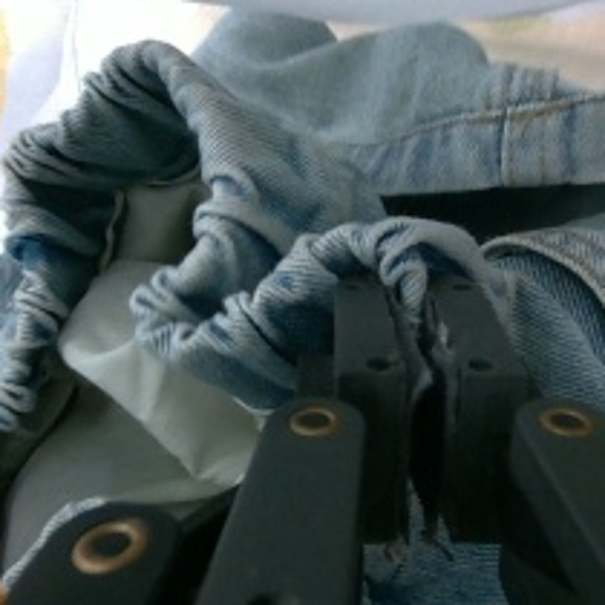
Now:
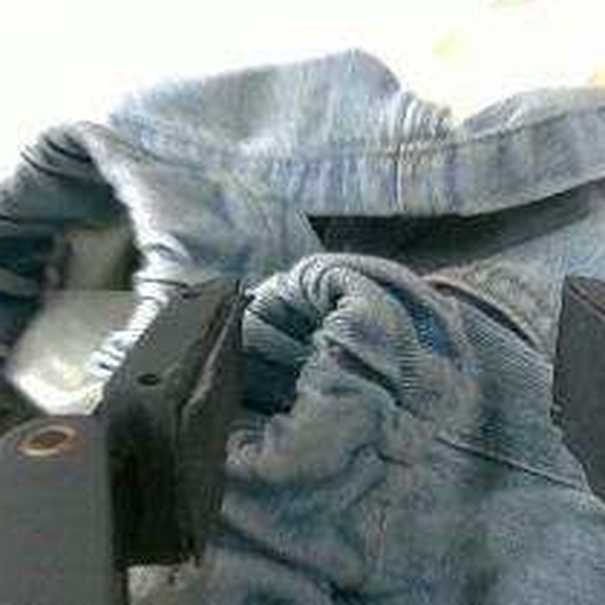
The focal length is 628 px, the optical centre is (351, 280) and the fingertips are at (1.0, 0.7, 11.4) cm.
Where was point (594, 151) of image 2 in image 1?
out of view
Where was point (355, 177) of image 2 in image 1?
[448, 148]
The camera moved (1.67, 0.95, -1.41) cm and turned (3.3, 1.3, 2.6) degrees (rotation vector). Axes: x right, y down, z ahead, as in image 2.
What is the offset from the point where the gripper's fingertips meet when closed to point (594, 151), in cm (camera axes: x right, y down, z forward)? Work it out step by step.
Match in image 1: out of view, so can't triangulate
Depth ≈ 17.8 cm
Right of the camera = (x - centre x) * depth / focal length = (594 - 351) * 17.8 / 628 = 6.9 cm
Down from the camera = (y - centre y) * depth / focal length = (151 - 280) * 17.8 / 628 = -3.7 cm
Offset = (right, down, depth) - fingertips = (6.9, -3.7, 17.8) - (1.0, 0.7, 11.4) = (5.9, -4.4, 6.4) cm
Between the fingers? no
